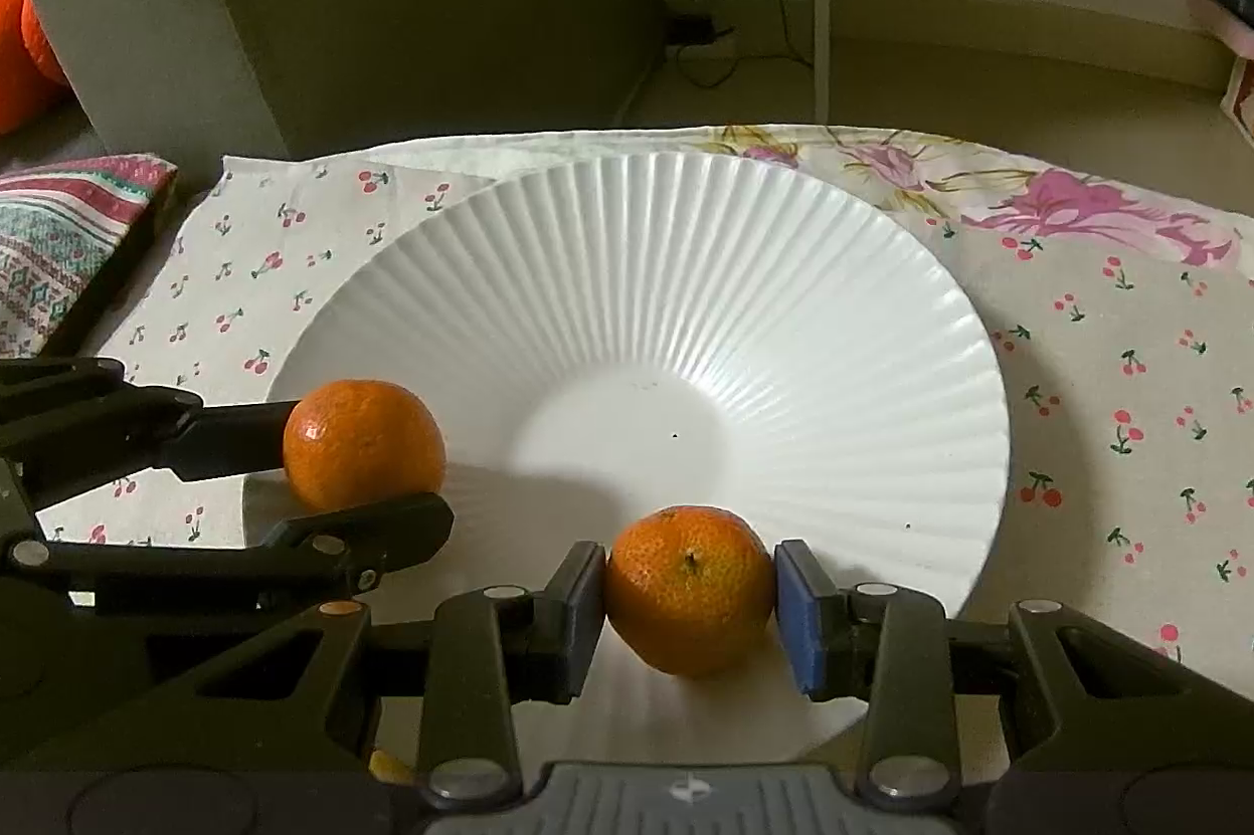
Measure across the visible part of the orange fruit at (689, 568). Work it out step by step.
True span ≈ 3.3 cm
Endpoints: (689, 506), (689, 676)
Span in the image = 676 - 506 = 170 px
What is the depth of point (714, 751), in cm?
14.0
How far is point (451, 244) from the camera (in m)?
0.251
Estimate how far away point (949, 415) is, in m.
0.188
